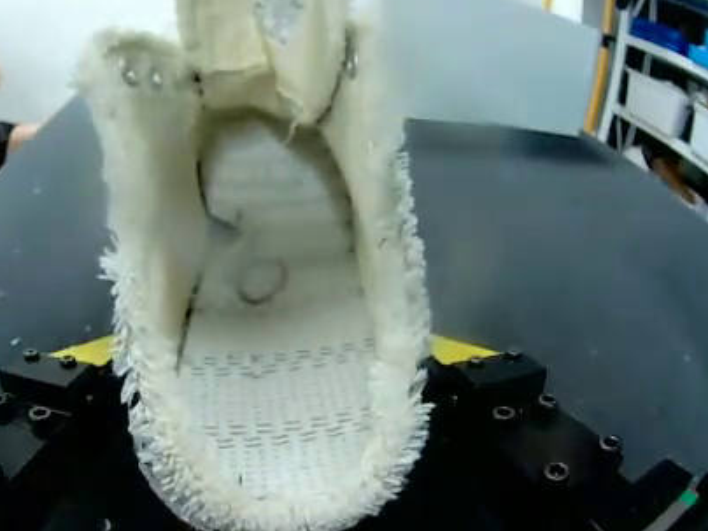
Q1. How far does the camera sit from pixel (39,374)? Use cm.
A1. 5.7cm

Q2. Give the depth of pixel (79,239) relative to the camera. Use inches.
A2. 5.9in

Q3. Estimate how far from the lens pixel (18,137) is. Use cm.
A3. 78.8cm

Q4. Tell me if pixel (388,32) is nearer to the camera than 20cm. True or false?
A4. False

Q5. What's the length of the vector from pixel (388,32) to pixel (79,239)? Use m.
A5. 0.301m

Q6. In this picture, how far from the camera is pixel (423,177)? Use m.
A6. 0.246m

